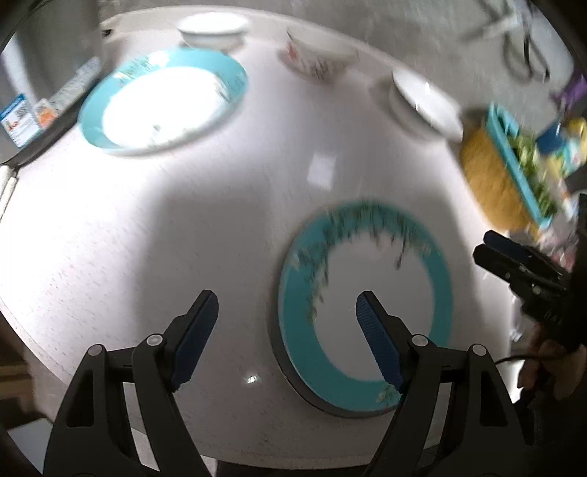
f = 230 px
Point (187,291) has a depth from the camera of 15.8 cm.
Ranking point (108,270) and point (181,141) by depth, the farther comes out as point (181,141).
From point (359,375) to point (316,361) it is 4.3 cm.
Point (160,130) appears at a camera distance of 22.1 cm.
From the viewpoint of this photo, point (359,375) is 15.7 cm away.
